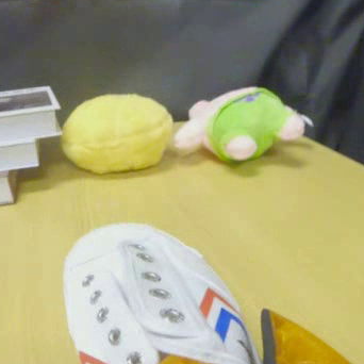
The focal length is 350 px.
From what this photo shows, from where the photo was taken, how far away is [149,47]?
33.59 inches

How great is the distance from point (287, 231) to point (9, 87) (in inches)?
31.56

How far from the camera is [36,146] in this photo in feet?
1.46

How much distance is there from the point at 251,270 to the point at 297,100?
810 millimetres

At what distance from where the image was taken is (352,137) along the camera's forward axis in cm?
108.5

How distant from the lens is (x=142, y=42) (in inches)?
33.22

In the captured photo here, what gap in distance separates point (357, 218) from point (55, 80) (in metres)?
0.80

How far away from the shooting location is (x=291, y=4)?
0.84 metres

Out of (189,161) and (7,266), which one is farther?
(189,161)

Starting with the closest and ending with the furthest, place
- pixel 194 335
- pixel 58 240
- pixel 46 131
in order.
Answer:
pixel 194 335, pixel 58 240, pixel 46 131

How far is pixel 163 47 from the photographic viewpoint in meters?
0.86

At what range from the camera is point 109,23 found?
2.637ft

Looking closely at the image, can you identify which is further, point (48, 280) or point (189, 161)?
point (189, 161)

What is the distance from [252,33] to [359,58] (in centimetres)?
38.7

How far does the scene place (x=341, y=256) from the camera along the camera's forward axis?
1.041ft

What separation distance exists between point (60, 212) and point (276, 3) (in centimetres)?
85.4

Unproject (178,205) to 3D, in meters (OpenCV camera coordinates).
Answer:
(-0.005, 0.033, 0.424)

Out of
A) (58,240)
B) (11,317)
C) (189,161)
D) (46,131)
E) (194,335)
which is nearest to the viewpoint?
(194,335)

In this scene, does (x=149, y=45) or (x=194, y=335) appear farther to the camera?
(x=149, y=45)

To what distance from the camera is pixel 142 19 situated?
81.6 centimetres

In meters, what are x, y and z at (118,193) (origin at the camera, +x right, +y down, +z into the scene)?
(-0.084, 0.017, 0.456)

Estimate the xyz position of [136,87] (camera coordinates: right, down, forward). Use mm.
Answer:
(-128, -283, 896)

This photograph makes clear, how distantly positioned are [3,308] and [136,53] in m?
0.78
